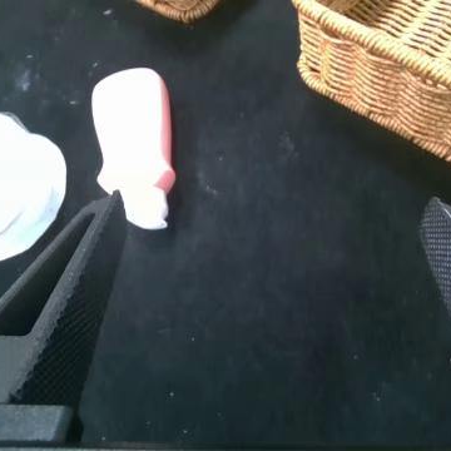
Q: Give your best guess for how wide the bottle located at x=129, y=94 is. Roughly is fine.
A: About 0.05m.
